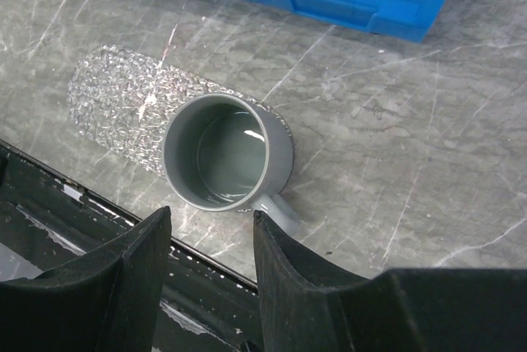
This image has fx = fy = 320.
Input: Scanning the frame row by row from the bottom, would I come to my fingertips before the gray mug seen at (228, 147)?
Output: yes
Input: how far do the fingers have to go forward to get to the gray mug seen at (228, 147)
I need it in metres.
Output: roughly 0.147 m
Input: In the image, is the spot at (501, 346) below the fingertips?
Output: yes
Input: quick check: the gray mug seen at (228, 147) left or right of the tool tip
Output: right
